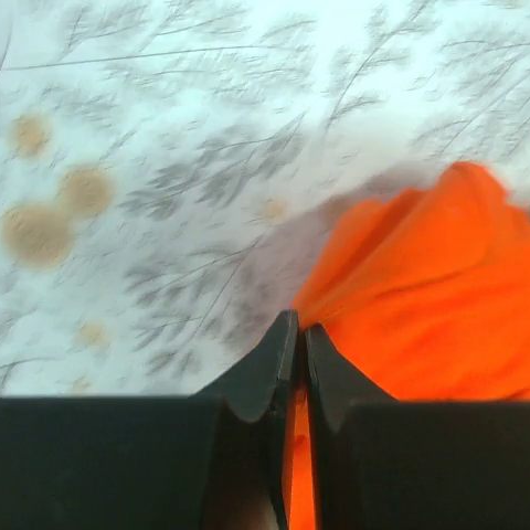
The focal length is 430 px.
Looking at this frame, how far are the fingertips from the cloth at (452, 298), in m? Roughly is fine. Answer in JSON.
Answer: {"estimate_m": 0.13}
